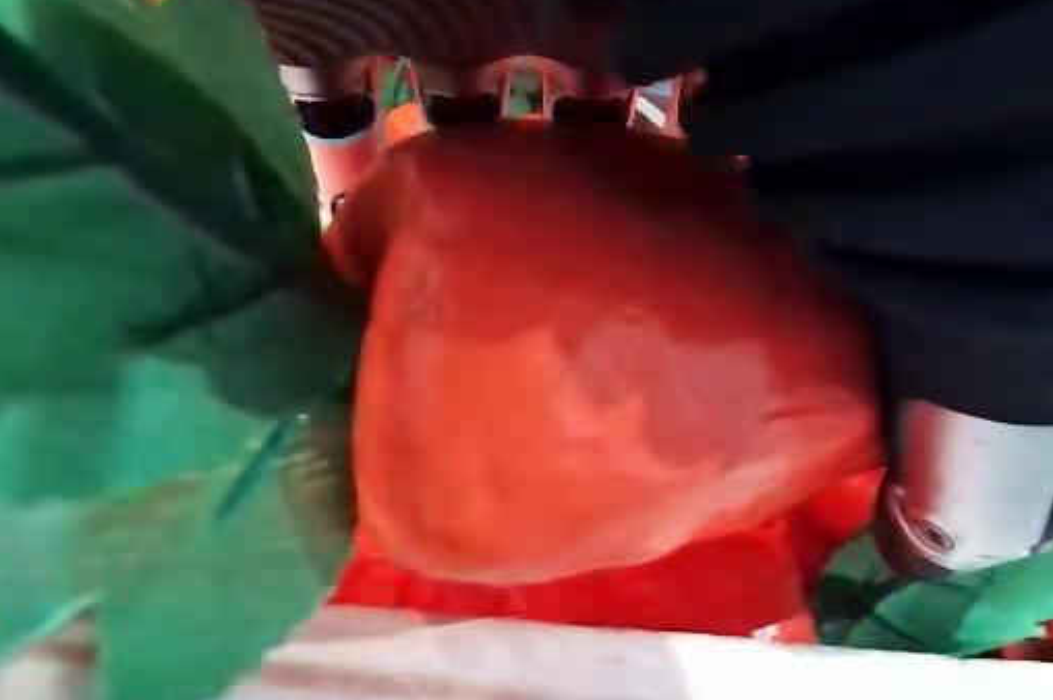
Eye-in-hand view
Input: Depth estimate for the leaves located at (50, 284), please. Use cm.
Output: 4.9 centimetres
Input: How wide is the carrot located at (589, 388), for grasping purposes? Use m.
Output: 0.061 metres
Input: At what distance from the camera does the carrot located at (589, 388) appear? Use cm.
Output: 7.6 centimetres
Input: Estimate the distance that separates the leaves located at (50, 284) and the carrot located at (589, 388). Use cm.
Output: 5.2 centimetres
